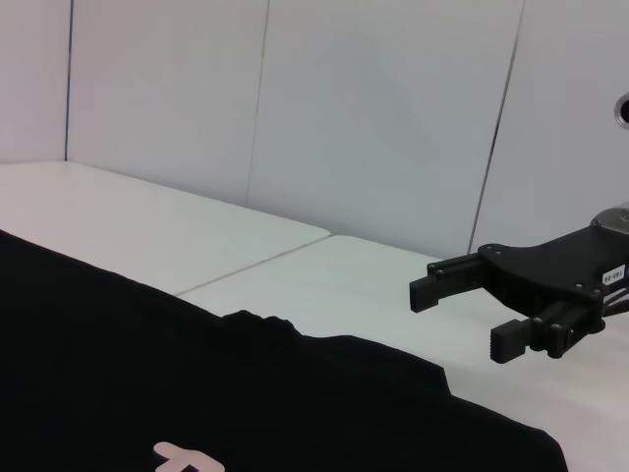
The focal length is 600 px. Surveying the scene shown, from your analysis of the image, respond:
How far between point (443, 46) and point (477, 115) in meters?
0.105

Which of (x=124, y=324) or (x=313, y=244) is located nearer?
(x=124, y=324)

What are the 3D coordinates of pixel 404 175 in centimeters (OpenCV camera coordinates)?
(14.3, -9.5, 88.7)

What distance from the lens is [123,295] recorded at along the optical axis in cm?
55.4

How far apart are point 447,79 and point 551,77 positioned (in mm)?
134

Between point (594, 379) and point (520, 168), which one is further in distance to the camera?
point (520, 168)

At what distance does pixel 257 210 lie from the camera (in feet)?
3.228

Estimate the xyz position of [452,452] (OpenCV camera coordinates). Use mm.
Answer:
(94, 138, 391)

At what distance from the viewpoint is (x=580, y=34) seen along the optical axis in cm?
76.2

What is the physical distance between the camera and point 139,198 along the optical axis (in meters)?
0.933

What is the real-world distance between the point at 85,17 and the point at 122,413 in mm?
854

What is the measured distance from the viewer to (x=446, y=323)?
625mm

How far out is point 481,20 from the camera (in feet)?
2.639

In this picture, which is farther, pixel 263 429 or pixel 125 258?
pixel 125 258

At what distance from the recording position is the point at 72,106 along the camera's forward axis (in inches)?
42.43

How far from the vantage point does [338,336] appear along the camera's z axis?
52.3 cm

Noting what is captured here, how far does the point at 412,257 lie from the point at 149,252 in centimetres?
37.0

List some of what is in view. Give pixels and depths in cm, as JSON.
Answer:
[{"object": "shirt", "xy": [147, 373], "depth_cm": 43.2}]
